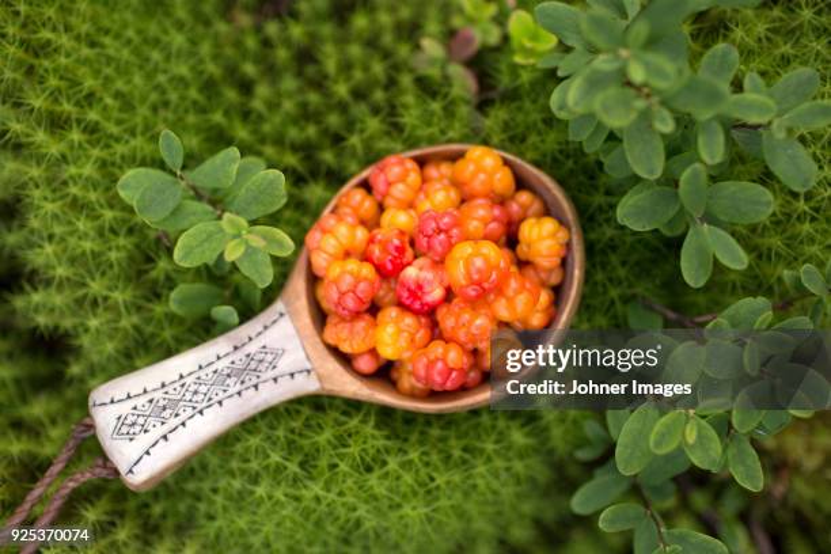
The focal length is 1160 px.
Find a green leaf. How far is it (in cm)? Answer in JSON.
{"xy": [636, 440], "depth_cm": 37.1}
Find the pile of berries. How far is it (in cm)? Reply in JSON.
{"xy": [433, 269], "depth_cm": 40.1}
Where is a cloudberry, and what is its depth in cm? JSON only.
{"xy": [475, 268], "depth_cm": 38.6}
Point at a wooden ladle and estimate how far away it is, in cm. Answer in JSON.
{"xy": [277, 360], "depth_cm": 42.1}
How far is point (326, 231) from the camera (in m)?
0.415
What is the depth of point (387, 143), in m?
0.460
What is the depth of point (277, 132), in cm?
46.8
